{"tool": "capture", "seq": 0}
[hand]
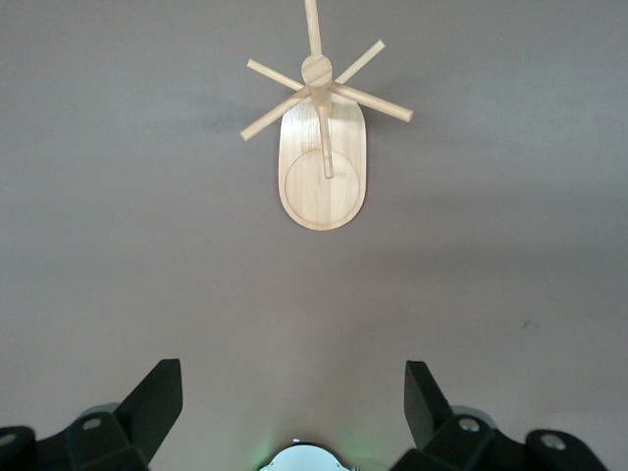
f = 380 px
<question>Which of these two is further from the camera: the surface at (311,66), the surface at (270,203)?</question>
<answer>the surface at (270,203)</answer>
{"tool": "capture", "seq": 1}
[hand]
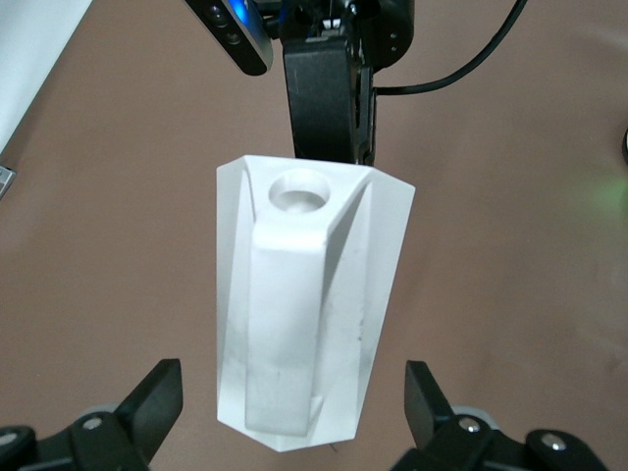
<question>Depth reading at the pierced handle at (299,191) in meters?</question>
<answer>about 0.152 metres</answer>
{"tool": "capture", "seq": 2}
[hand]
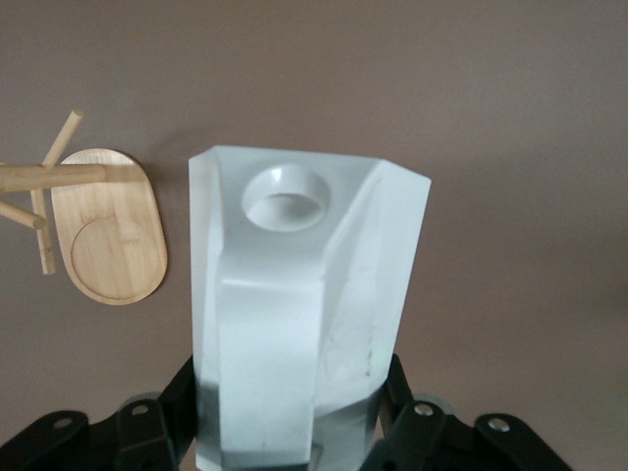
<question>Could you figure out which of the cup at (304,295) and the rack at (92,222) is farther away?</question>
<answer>the rack</answer>
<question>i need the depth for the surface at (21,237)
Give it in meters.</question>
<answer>about 0.523 metres</answer>
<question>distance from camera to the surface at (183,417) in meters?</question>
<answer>about 0.125 metres</answer>
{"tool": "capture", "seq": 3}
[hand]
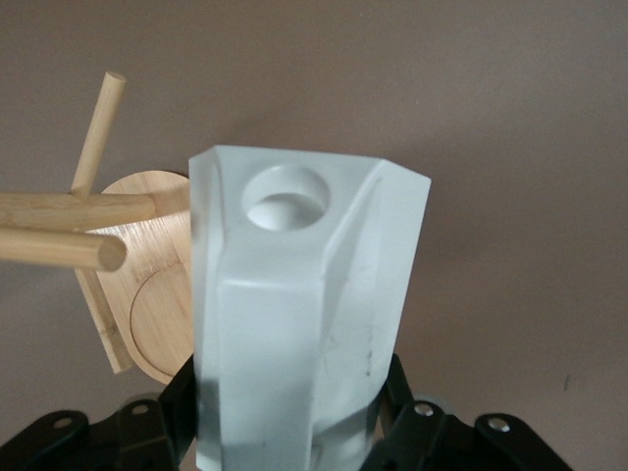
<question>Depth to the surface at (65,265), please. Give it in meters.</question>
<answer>about 0.095 metres</answer>
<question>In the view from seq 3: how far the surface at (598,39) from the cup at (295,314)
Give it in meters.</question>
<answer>about 0.485 metres</answer>
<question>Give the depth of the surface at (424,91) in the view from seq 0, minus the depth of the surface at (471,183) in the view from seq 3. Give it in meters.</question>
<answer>0.178 metres</answer>
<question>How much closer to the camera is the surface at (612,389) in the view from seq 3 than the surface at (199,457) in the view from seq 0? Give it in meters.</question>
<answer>0.302 metres</answer>
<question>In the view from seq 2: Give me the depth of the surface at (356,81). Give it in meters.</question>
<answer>about 0.527 metres</answer>
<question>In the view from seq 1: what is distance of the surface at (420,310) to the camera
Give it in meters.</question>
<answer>about 0.597 metres</answer>
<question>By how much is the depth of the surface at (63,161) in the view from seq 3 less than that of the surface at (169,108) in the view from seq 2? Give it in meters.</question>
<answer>0.156 metres</answer>
